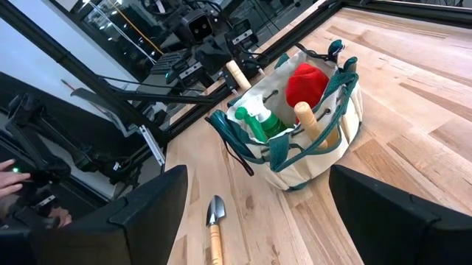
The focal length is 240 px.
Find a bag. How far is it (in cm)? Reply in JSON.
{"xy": [287, 159], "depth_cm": 30.8}
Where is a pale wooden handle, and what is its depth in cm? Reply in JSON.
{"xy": [217, 253], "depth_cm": 40.5}
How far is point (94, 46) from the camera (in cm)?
331.6
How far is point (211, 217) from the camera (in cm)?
46.9
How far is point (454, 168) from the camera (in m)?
0.280
